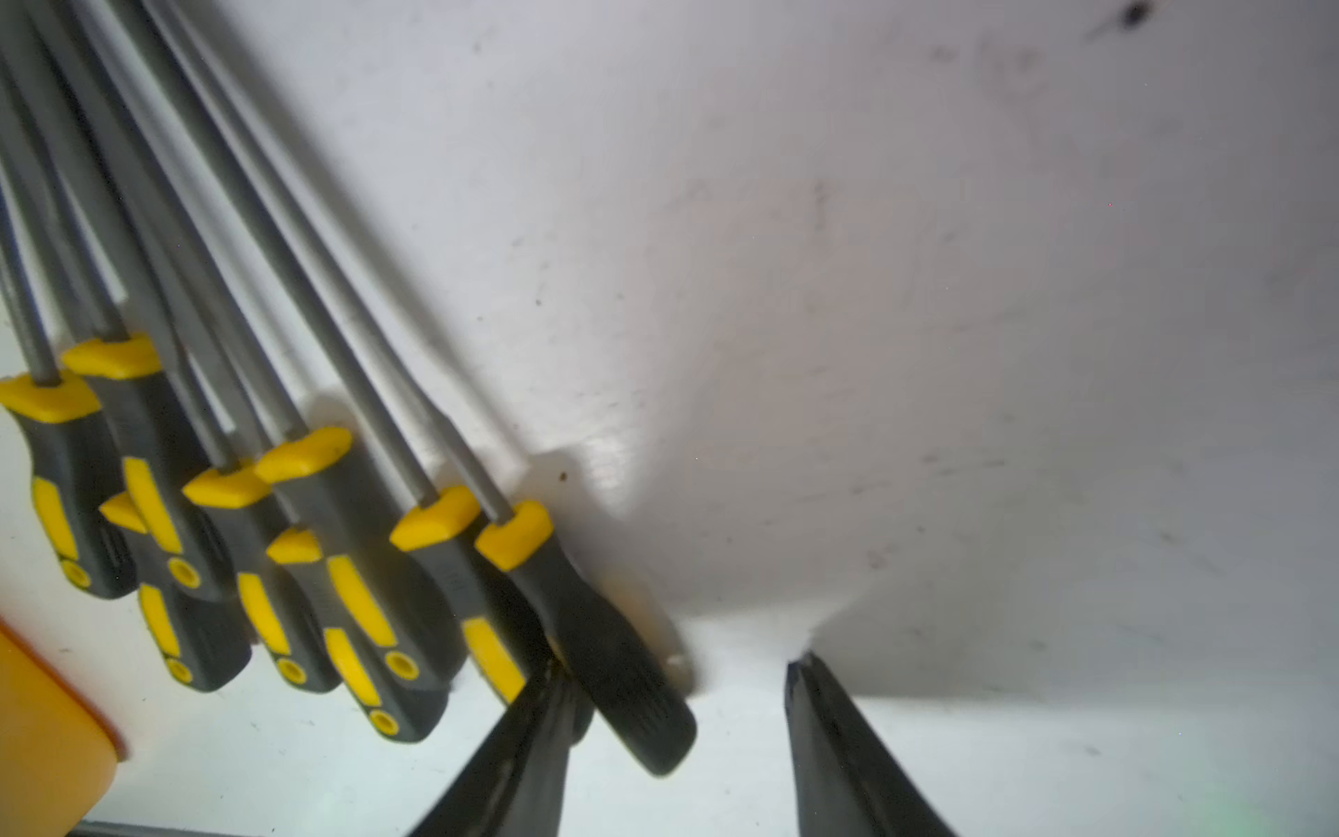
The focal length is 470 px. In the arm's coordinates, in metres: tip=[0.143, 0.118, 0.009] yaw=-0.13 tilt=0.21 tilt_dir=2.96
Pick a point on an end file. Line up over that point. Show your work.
End file: at (580, 615)
Where the gripper would land: (681, 649)
Offset right in the picture ≈ -0.020 m
Offset up in the picture ≈ 0.013 m
Picture right, in the arm's axes = (cos(yaw), sin(yaw)) = (cos(-0.13), sin(-0.13)) = (0.992, -0.130)
Picture up, in the arm's axes = (-sin(yaw), cos(yaw)) = (0.130, 0.992)
Move = offset right × picture right + offset up × picture up = -0.020 × (0.992, -0.130) + 0.013 × (0.130, 0.992) = (-0.018, 0.015) m
New position = tip + move = (0.143, 0.118) + (-0.018, 0.015) = (0.125, 0.133) m
Length of the move = √((-0.018)² + 0.015²) = 0.023 m
Lined up to begin with (within 0.02 m)? 0.023 ≥ 0.02, so no
